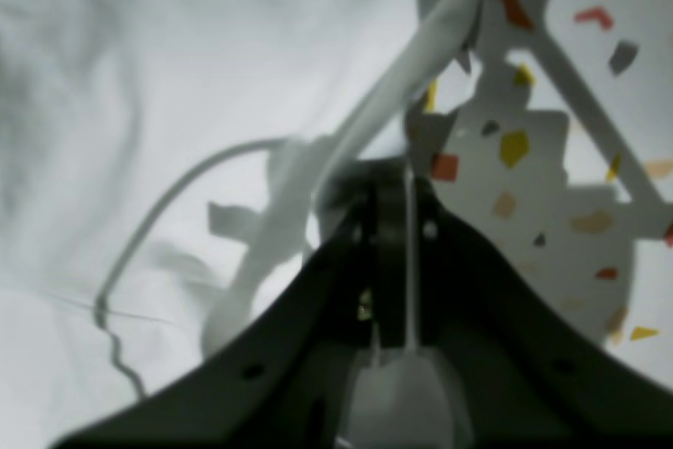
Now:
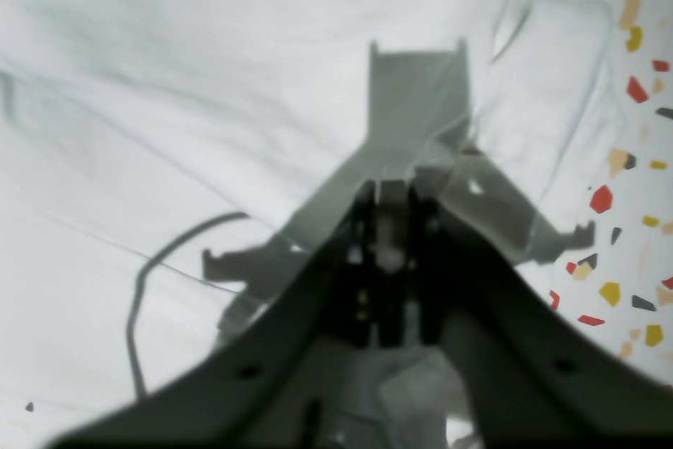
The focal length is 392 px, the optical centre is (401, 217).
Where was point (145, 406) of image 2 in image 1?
on the gripper
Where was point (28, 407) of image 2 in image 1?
out of view
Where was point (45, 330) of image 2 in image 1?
out of view
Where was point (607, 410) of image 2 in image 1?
on the gripper
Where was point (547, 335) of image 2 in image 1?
on the gripper
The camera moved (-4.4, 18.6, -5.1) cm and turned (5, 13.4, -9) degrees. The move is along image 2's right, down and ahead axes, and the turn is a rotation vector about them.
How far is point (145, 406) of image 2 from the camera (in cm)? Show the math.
Match in image 1: it moves with the camera, so can't triangulate
Depth ~ 5.1 cm
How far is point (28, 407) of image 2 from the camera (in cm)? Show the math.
Match in image 1: out of view, so can't triangulate
Depth ~ 16.9 cm
